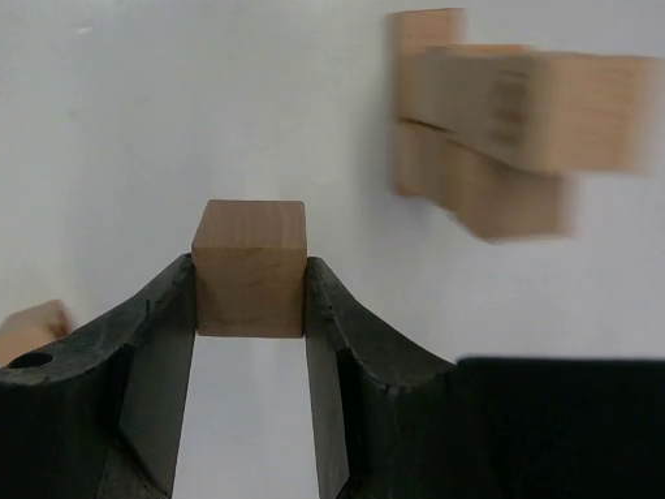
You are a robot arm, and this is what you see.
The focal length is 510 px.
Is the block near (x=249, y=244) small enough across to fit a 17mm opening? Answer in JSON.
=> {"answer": false}
